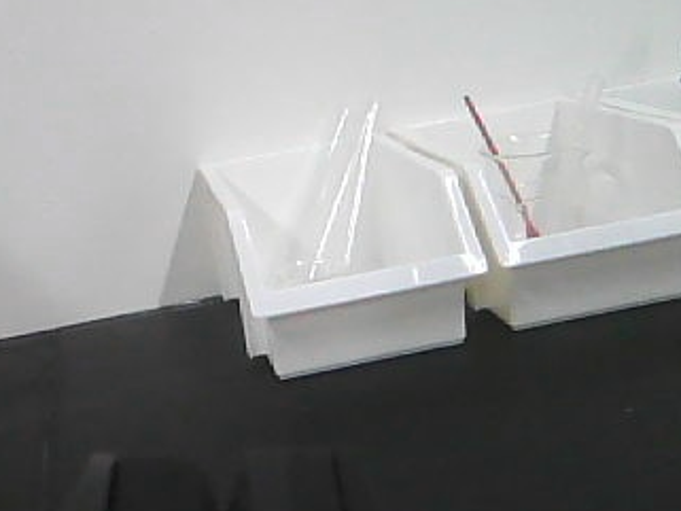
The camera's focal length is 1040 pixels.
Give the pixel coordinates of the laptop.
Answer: Can't see any laptop
